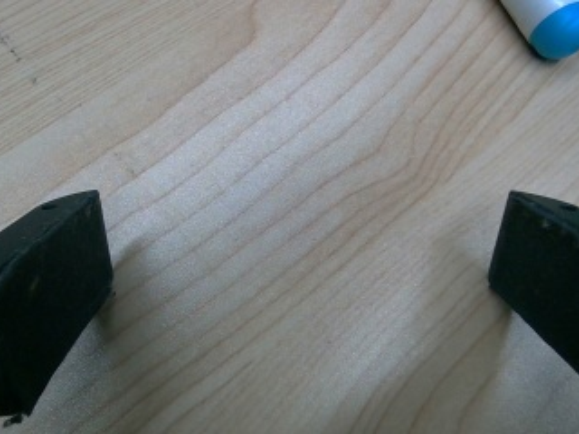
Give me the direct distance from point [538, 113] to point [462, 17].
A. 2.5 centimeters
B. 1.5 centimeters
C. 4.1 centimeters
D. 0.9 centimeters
C.
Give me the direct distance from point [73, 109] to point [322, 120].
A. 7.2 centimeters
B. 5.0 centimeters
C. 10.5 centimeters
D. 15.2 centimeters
A.
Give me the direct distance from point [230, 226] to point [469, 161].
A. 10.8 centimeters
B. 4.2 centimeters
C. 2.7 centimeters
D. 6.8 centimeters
D.
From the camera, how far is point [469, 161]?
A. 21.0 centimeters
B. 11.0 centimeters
B.
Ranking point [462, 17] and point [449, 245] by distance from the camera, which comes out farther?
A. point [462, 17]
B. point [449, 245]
A.
